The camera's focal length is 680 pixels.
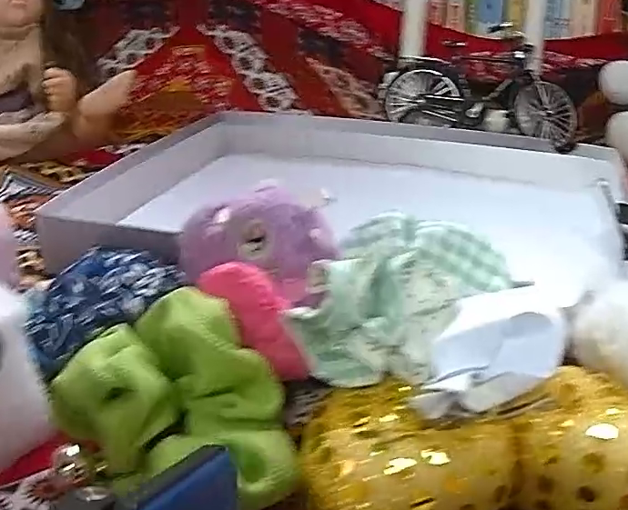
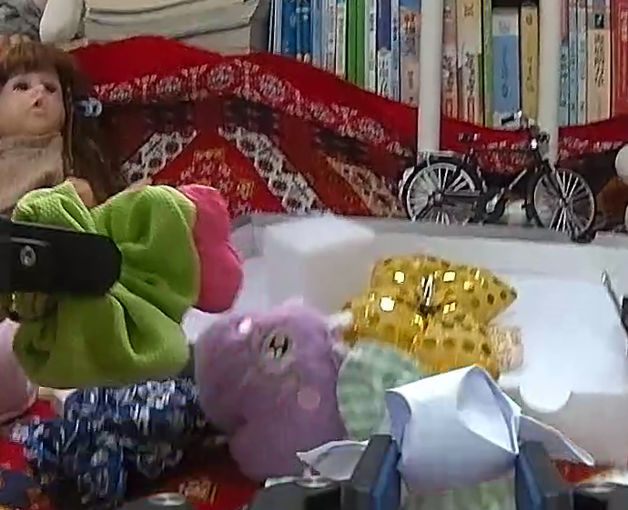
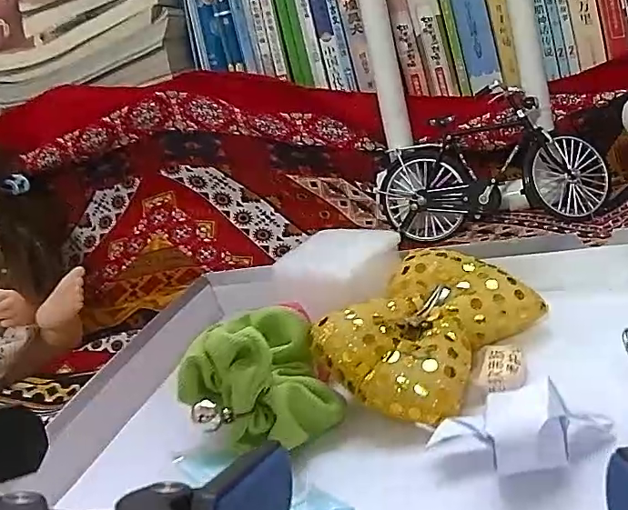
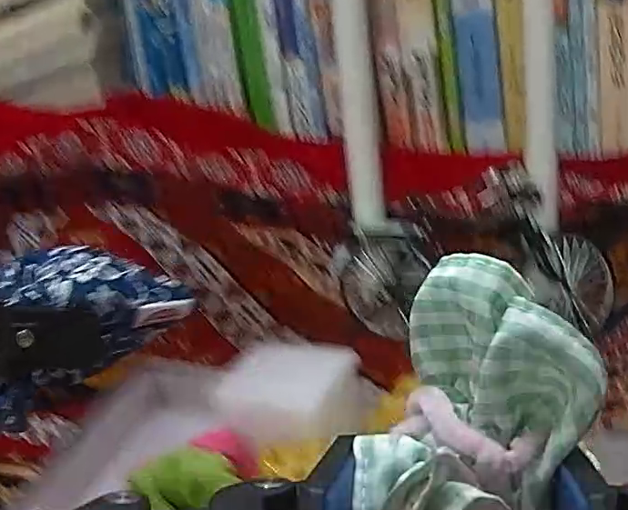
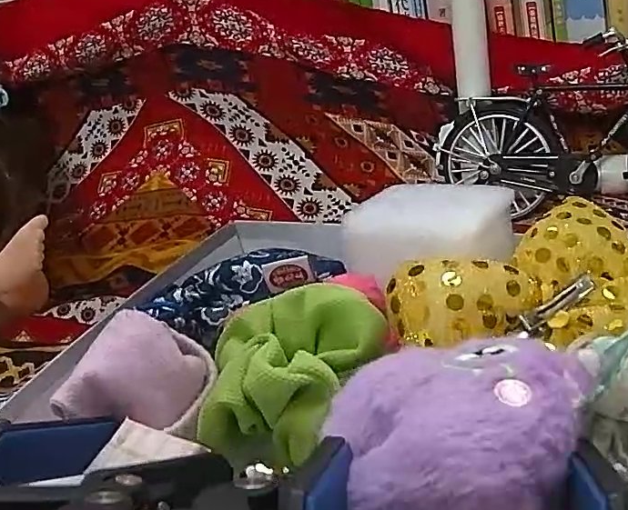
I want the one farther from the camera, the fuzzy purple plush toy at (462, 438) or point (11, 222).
point (11, 222)

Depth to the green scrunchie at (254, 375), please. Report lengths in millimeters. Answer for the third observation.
approximately 288 millimetres

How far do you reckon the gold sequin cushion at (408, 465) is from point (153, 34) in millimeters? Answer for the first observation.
approximately 562 millimetres

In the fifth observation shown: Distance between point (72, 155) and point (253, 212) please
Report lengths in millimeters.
approximately 159 millimetres

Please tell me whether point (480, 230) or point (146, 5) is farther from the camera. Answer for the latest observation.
point (146, 5)

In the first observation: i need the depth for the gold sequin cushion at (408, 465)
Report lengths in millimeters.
approximately 160 millimetres

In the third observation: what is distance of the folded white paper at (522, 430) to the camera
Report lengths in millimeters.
approximately 229 millimetres

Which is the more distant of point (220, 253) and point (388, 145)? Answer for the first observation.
point (388, 145)

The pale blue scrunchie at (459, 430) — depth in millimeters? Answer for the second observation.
approximately 128 millimetres

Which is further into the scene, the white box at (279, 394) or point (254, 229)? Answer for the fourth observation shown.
point (254, 229)

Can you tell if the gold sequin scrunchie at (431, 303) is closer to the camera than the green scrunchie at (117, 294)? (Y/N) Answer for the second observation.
N

